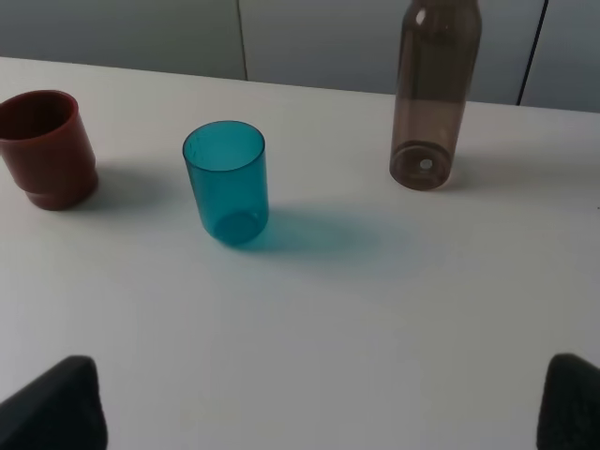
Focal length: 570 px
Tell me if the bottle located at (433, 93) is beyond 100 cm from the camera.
no
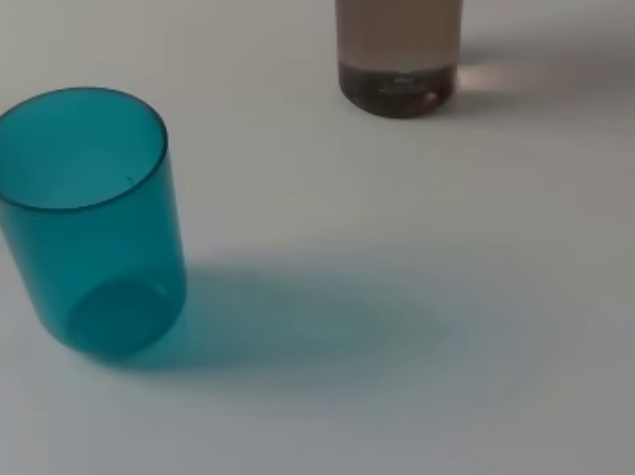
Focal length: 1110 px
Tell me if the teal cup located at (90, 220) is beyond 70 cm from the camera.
no
